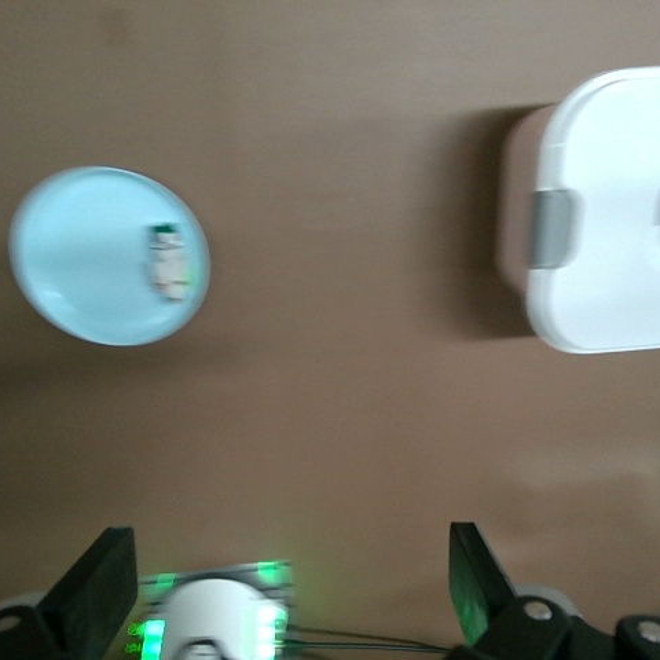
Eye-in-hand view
hmm, the box near (x=656, y=206)... left of my hand or right?
A: left
B: right
B
What is the forward (approach-axis) distance from the jaw tips to the box near (x=656, y=206)?
A: 29 centimetres
B: 53 centimetres
C: 16 centimetres
A
Give the vertical distance between the gripper's pointing direction and the box near (x=656, y=206) in the hand-mounted camera view.
A: 14 centimetres up
B: 14 centimetres down
A
